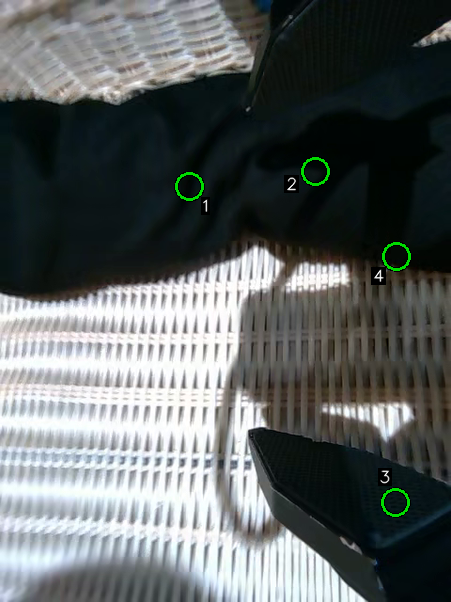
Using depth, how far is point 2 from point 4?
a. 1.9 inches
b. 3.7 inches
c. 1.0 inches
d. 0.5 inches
a.
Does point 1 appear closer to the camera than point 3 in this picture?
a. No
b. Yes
a.
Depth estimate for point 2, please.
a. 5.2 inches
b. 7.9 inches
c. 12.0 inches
a.
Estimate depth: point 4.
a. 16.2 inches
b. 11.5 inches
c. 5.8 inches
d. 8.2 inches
c.
